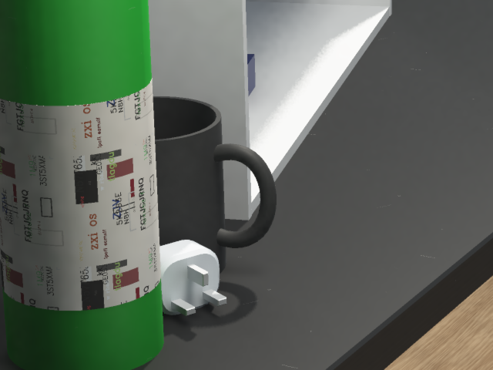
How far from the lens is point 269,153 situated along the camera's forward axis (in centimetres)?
143.2

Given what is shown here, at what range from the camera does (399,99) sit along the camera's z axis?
156.8cm

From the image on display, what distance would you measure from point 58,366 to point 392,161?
0.394m

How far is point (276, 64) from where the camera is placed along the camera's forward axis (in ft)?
5.360

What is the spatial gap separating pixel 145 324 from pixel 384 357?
0.479 ft

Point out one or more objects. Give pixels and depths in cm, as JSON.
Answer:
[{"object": "charger", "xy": [189, 277], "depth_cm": 118.8}]

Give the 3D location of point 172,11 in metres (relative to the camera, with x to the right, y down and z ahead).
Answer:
(-0.046, -0.109, 1.299)

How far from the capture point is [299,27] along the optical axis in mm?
1733

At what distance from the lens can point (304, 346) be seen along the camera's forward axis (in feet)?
3.770

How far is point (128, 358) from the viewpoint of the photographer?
1.124m

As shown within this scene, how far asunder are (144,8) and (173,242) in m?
0.188

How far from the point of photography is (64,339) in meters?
1.111

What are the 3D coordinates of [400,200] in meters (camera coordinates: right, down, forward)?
(0.101, 0.010, 1.361)

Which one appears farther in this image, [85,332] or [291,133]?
[291,133]

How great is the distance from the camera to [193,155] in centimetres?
120.9

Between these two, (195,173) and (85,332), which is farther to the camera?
(195,173)

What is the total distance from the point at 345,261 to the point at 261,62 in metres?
0.406

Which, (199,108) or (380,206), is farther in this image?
(380,206)
